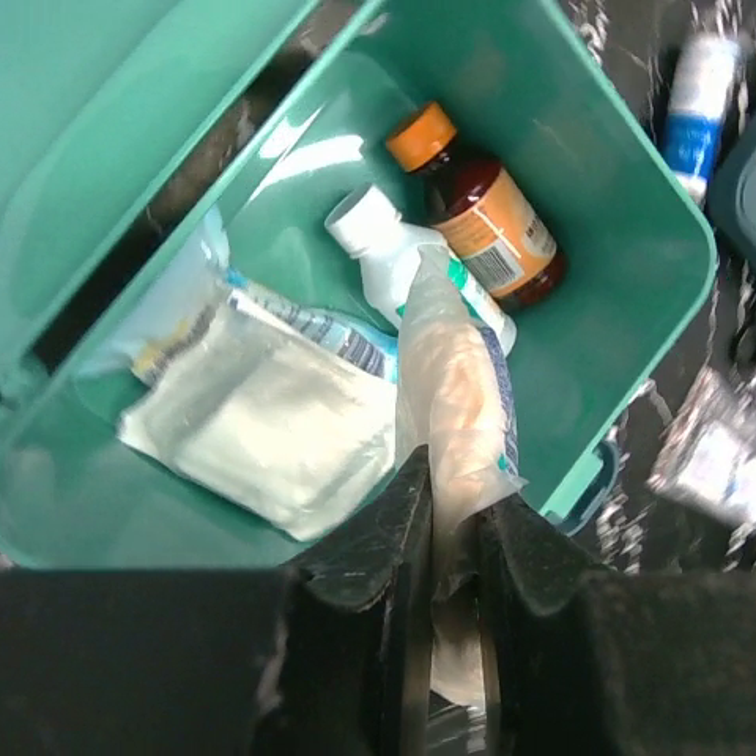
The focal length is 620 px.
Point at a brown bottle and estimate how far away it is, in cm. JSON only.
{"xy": [485, 219], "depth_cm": 27.6}
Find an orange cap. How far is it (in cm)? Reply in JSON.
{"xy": [422, 133], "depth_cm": 26.3}
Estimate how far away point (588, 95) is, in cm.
20.4
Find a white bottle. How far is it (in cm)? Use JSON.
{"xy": [367, 227], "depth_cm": 26.2}
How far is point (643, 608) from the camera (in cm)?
3.2
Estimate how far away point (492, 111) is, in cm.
25.2
